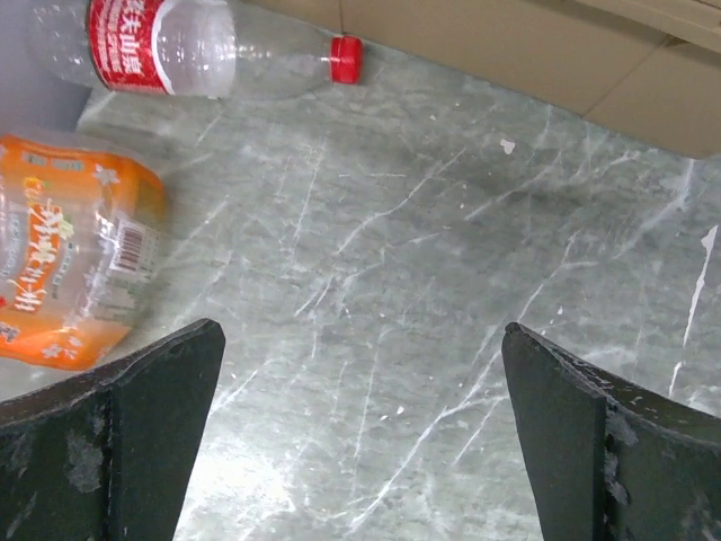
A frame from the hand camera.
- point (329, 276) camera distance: 14.7 inches
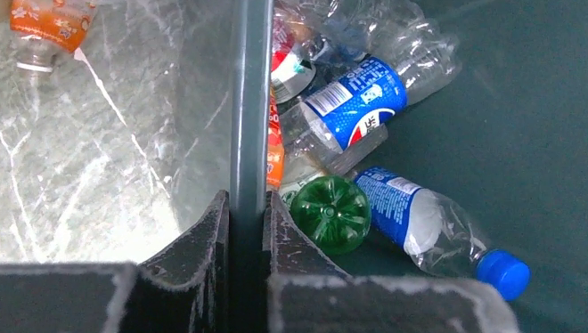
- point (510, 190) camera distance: 12.3 inches
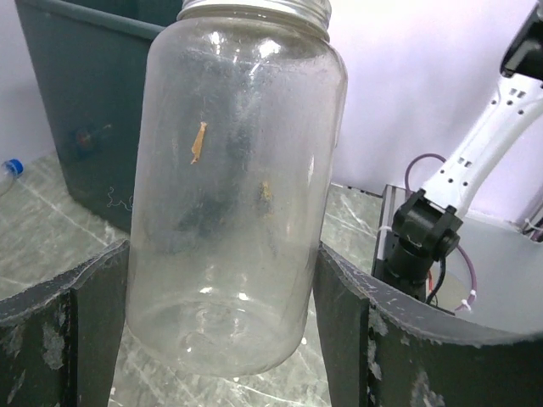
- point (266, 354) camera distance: 4.9 inches
